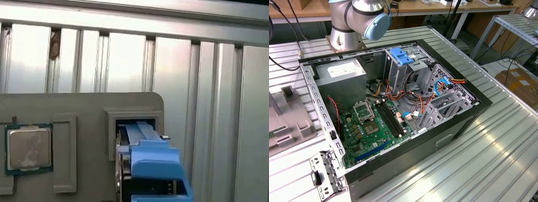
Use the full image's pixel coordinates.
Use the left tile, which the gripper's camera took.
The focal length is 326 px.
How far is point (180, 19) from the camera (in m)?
0.284
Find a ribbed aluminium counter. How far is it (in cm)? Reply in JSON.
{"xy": [260, 134], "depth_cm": 29.0}
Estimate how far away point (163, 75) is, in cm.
28.1
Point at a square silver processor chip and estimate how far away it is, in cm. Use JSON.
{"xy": [29, 147], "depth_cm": 24.7}
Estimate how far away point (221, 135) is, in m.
0.286
